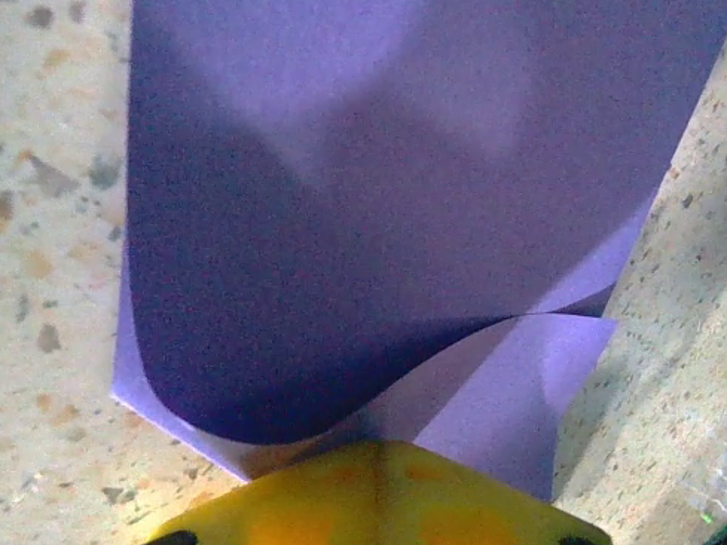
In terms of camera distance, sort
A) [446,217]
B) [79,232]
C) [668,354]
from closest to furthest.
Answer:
[79,232], [446,217], [668,354]

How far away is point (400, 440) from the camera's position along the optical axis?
3.63 inches

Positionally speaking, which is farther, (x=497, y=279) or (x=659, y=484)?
(x=659, y=484)

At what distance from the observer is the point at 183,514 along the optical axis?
6.8cm

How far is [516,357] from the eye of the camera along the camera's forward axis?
0.103 metres

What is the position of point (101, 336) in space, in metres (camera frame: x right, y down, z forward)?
(-0.026, 0.006, 0.057)

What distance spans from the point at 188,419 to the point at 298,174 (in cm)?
3.1

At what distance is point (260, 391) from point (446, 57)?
46 millimetres

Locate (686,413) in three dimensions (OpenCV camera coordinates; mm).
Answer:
(110, 48, 195)

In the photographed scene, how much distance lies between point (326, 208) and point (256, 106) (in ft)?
0.048

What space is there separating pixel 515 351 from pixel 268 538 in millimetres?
55

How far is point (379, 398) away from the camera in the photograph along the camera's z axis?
0.279 feet

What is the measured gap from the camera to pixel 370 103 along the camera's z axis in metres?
0.064

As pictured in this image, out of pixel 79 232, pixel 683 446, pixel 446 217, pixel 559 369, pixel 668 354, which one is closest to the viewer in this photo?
pixel 79 232

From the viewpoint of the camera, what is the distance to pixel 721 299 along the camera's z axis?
169 mm

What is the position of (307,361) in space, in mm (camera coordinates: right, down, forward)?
(-7, 11, 74)

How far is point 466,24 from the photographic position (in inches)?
2.63

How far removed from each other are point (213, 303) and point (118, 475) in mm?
23

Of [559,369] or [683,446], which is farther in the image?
[683,446]

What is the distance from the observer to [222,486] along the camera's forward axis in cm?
7.6

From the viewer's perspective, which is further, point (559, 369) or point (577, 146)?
point (559, 369)

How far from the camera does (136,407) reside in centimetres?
6.3

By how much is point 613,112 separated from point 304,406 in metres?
0.066
